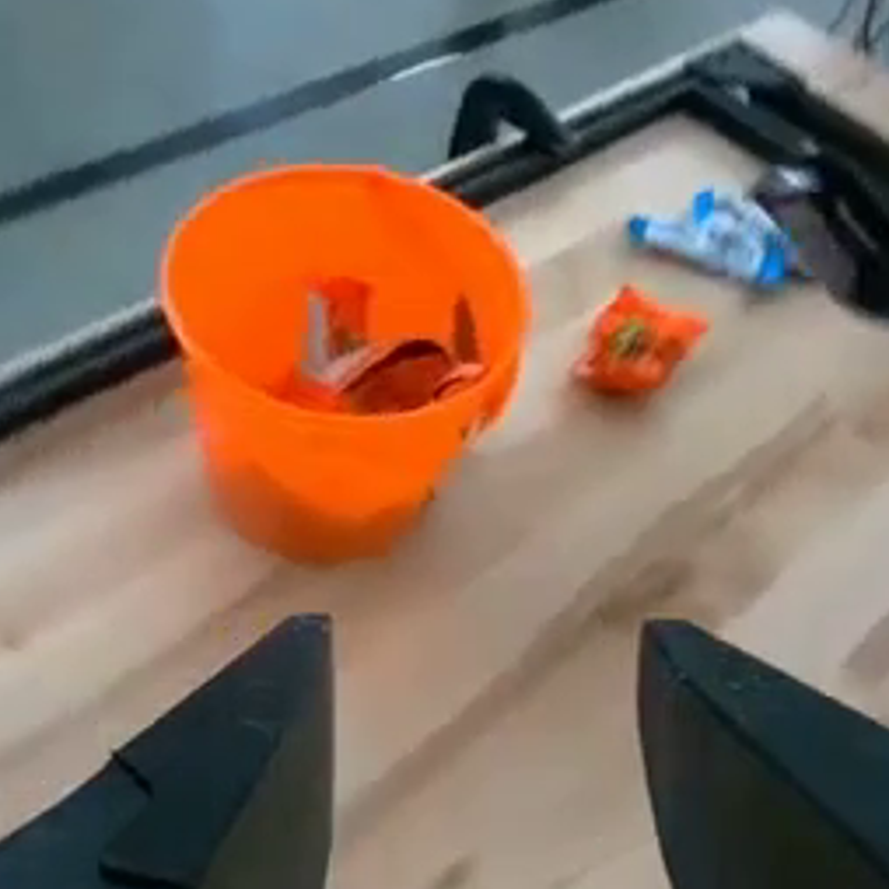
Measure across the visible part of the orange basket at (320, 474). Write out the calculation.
Actual size ≈ 16.0 cm
Opposite edges: (309, 167), (406, 525)
Size in pixels = √((406 - 309)² + (525 - 167)²) = 371 px
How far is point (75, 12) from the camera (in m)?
2.258
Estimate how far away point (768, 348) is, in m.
0.623
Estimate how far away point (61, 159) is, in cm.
198.5
